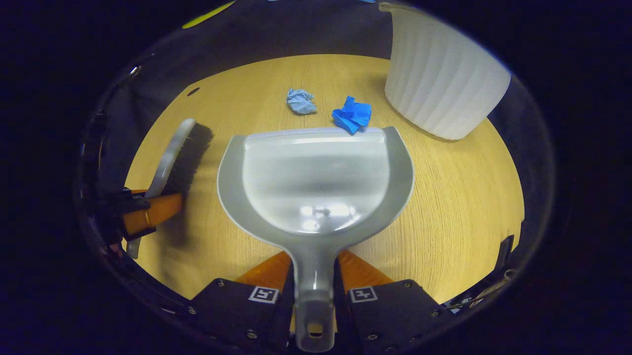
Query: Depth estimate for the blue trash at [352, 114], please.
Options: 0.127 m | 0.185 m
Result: 0.185 m
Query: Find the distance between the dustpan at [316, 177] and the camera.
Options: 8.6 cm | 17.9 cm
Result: 17.9 cm
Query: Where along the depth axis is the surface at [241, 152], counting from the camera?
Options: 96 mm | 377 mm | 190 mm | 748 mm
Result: 190 mm
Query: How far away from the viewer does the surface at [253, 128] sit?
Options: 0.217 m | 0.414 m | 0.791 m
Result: 0.217 m
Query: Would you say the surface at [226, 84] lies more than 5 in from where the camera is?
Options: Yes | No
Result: Yes
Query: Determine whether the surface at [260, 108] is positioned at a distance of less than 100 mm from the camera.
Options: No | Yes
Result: No
